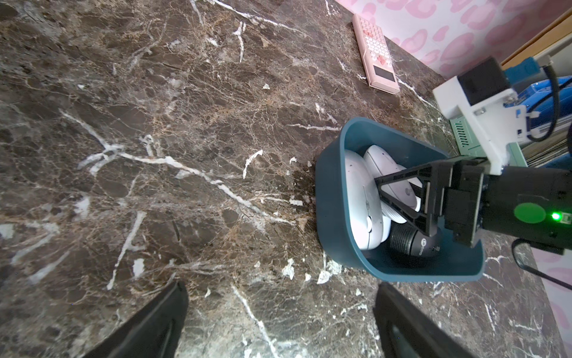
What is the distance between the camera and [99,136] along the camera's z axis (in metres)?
0.172

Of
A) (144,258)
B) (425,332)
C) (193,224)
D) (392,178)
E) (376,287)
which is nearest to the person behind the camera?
(425,332)

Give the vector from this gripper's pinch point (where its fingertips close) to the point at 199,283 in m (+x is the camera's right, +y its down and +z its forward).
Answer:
(-0.069, 0.034, 0.076)

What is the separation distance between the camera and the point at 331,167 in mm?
213

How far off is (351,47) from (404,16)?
19.5 centimetres

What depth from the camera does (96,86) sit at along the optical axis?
0.595 feet

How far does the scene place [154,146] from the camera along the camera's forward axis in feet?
0.616

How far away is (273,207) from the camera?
0.728 ft

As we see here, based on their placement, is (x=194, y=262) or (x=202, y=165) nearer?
(x=194, y=262)

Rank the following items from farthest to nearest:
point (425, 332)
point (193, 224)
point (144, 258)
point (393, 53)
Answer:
point (393, 53)
point (193, 224)
point (144, 258)
point (425, 332)

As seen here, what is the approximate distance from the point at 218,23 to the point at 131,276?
0.945 ft

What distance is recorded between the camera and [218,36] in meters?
0.259

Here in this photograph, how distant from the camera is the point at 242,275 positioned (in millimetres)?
187

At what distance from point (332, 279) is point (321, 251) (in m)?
0.031

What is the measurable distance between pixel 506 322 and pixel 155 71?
2.120 feet

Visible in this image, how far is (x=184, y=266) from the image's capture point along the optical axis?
0.170m

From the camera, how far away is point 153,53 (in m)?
0.214

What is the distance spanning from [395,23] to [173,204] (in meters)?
0.603

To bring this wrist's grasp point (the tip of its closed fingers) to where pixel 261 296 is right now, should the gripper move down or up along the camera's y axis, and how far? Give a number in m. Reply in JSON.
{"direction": "down", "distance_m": 0.053}

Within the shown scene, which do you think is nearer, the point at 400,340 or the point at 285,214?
the point at 400,340

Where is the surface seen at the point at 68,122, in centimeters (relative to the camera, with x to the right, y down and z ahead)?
(-17.4, -4.4, 16.5)

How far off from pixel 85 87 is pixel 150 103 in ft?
0.165

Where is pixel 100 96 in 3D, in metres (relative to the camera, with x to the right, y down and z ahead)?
(-0.161, -0.069, 0.180)

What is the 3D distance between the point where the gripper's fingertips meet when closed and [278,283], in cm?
11.4

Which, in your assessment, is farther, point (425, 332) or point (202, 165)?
point (202, 165)

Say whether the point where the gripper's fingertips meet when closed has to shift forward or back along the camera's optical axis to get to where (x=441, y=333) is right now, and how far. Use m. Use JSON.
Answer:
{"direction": "back", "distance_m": 0.030}

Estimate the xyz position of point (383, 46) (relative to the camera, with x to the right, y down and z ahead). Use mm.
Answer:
(220, -263, 424)
